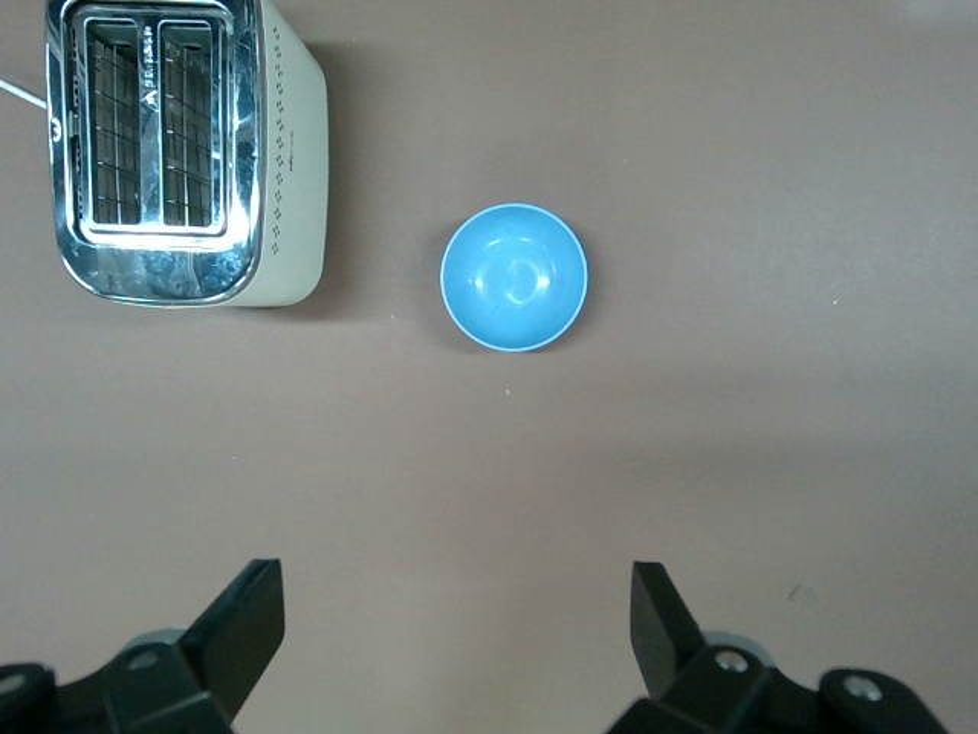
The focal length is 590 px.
Which is nearer in depth, the toaster or the blue bowl? Answer in a sentence.
I'd say the toaster.

how wide the blue bowl is? Tell me briefly.
Around 14 centimetres across.

